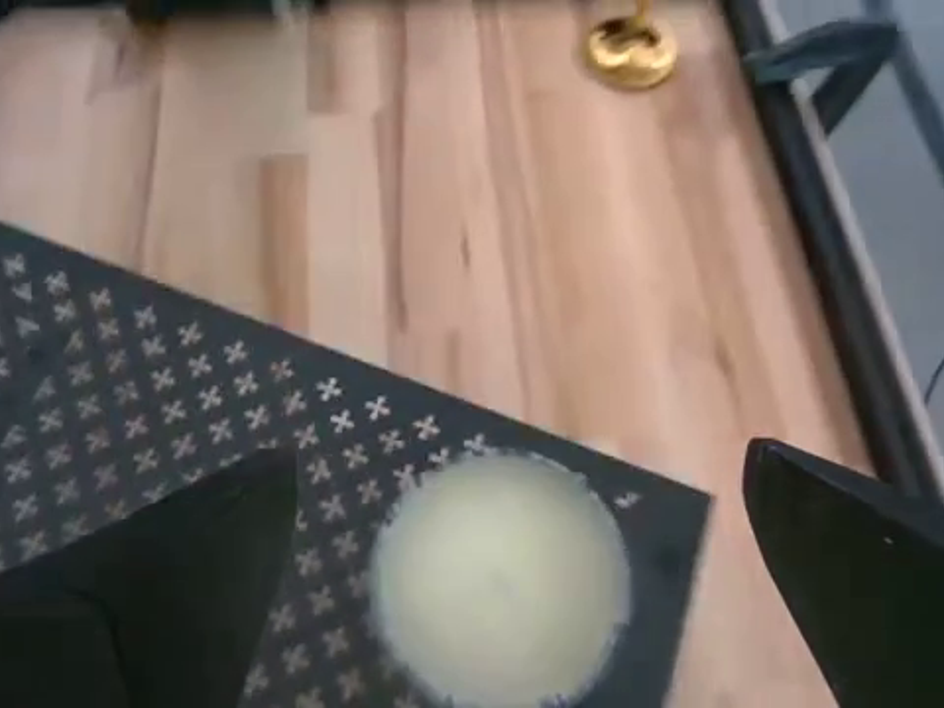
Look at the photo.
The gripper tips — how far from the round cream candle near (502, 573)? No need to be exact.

2 in.

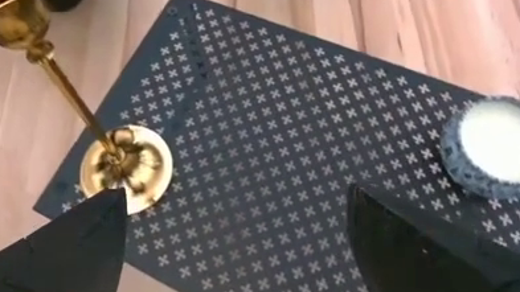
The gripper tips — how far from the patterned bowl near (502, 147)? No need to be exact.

9 in.

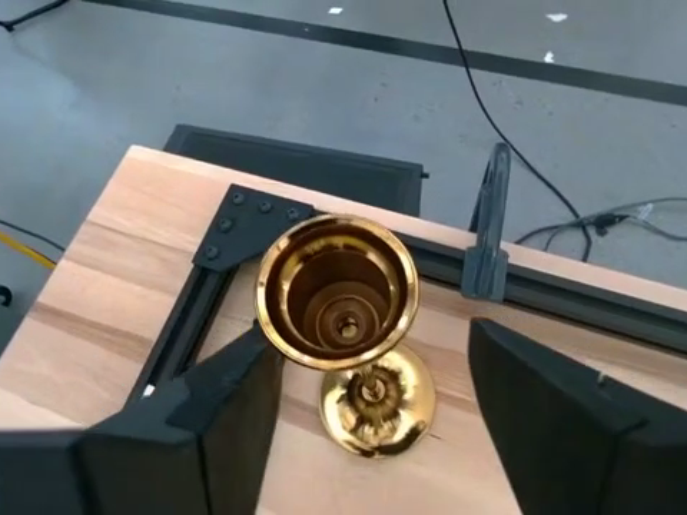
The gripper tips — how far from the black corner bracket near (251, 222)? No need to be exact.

8 in.

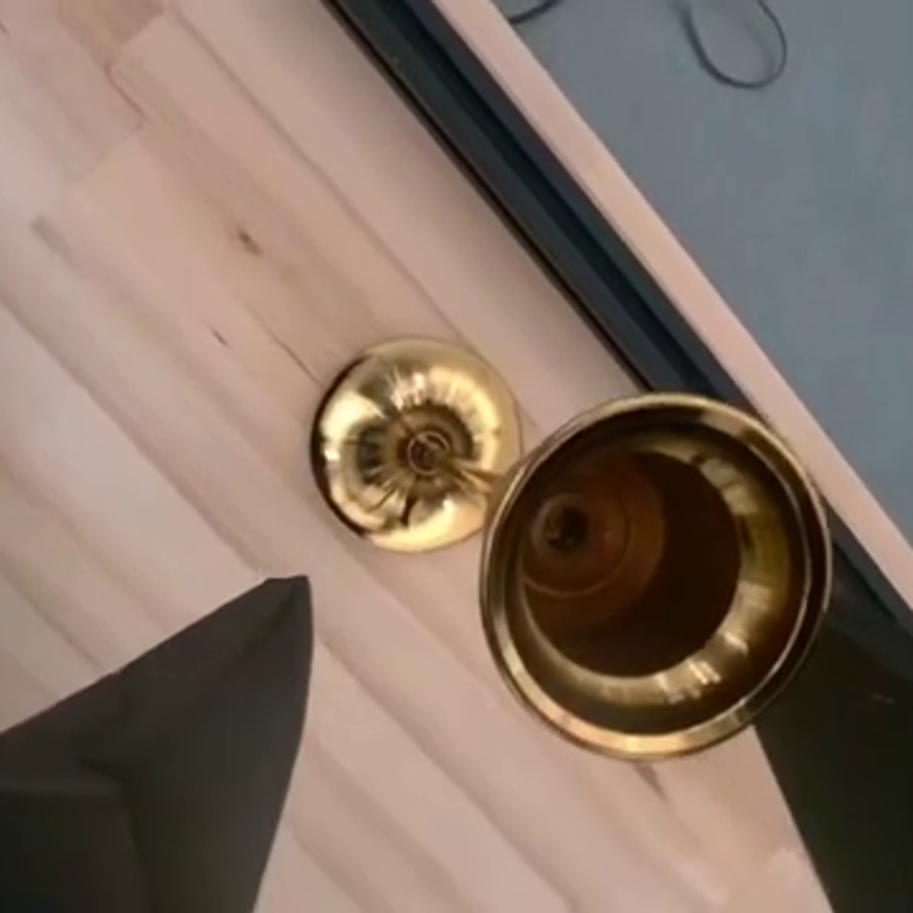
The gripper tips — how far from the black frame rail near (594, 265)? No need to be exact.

6 in.

